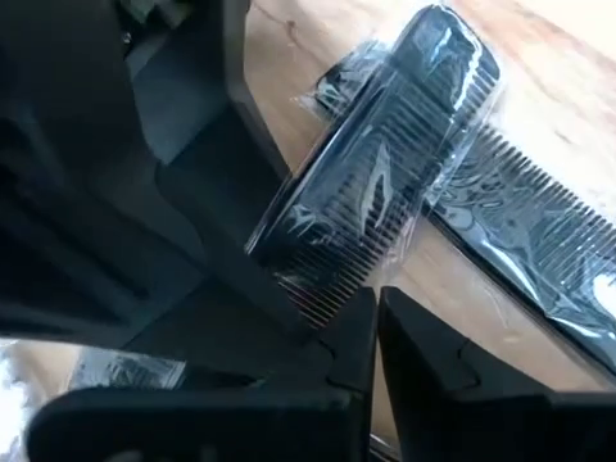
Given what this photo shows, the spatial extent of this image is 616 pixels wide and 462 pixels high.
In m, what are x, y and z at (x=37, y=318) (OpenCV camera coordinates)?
(-0.052, 0.017, 0.085)

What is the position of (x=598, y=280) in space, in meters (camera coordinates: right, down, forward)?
(0.078, 0.013, 0.106)

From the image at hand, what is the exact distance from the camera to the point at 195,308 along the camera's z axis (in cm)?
9.4

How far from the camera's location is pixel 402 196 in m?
0.122

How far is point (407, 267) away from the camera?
12.1 cm

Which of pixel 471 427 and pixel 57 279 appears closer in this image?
pixel 471 427

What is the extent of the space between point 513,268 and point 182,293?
0.086m

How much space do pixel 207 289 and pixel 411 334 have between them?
4.4 cm

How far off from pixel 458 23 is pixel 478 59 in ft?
0.041

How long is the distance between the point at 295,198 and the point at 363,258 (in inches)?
1.05

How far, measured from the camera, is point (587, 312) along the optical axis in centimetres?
10.5

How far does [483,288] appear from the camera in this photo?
11.4 cm

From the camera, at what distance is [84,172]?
2.62 inches

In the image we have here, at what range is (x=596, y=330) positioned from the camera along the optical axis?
4.08 inches

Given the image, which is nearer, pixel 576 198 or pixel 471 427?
pixel 471 427

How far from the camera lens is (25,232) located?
0.255 ft

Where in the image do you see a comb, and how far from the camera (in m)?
(370, 193), 0.123 m

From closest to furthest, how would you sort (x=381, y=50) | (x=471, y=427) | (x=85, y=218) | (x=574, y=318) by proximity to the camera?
(x=471, y=427) < (x=85, y=218) < (x=574, y=318) < (x=381, y=50)
